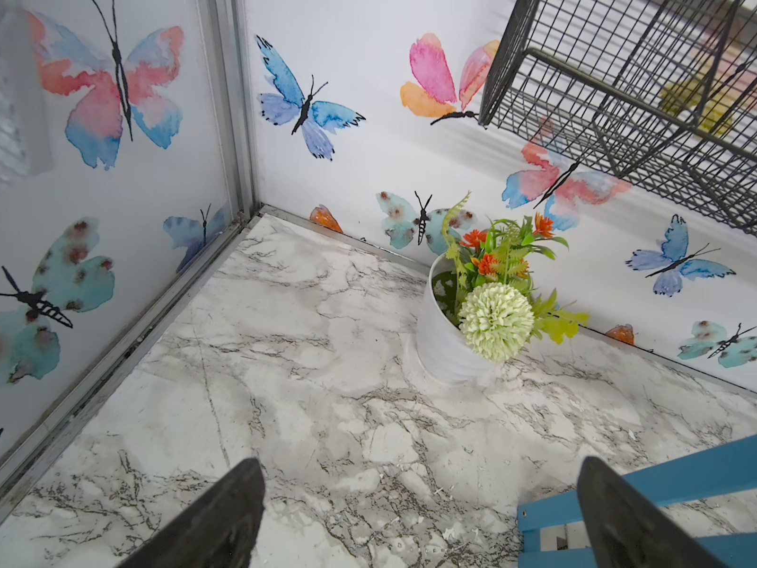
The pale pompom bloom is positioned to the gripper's right.
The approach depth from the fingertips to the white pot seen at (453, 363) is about twenty-one centimetres.
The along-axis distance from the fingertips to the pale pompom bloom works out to seventeen centimetres.
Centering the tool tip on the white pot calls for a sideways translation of four centimetres right.
